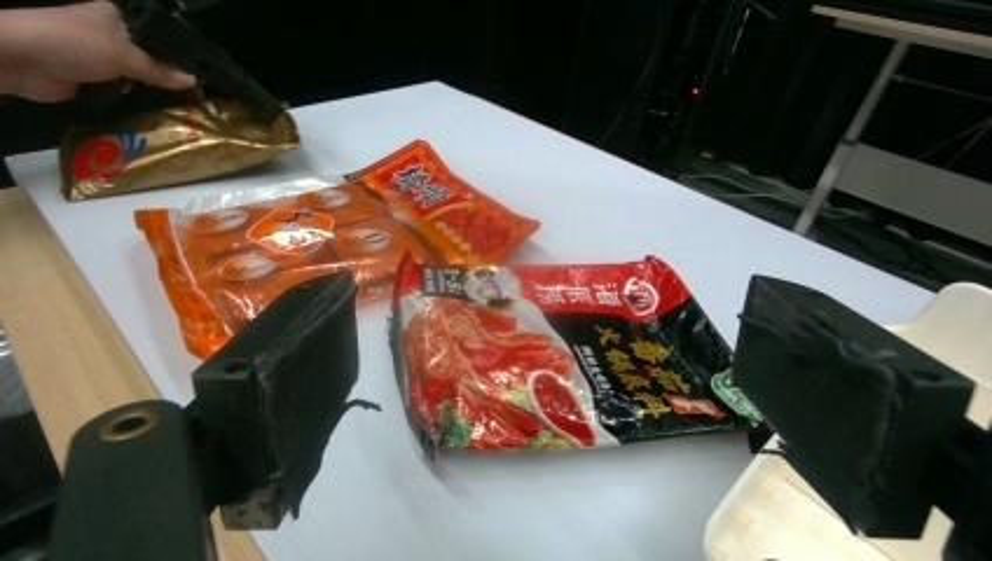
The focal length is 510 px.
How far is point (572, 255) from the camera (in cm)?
41.6
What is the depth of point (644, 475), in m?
0.261
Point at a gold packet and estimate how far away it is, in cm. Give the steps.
Pixel: (176, 146)
Edges: (169, 107), (184, 181)
Size in the image = √((184 − 169)² + (181 − 107)²) = 76 px
True size ≈ 6.4 cm
Distance from the camera = focal length × true size ÷ size in the image = 510 × 6.4 ÷ 76 = 42.9 cm
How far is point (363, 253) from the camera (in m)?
0.351
